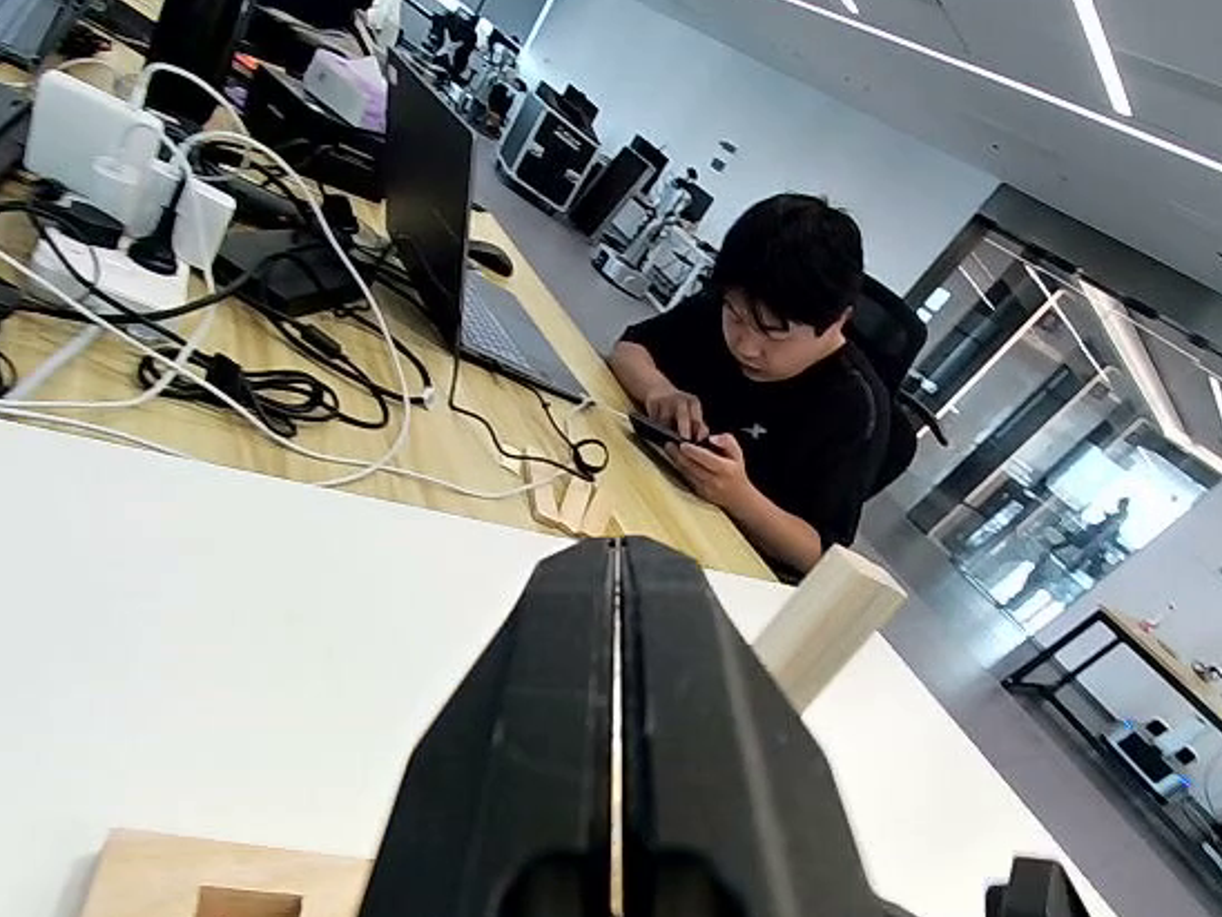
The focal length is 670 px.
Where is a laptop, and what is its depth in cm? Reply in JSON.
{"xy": [424, 217], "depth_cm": 85.3}
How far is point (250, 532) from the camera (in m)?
0.41
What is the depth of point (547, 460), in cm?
71.1
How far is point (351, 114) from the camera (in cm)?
102.3
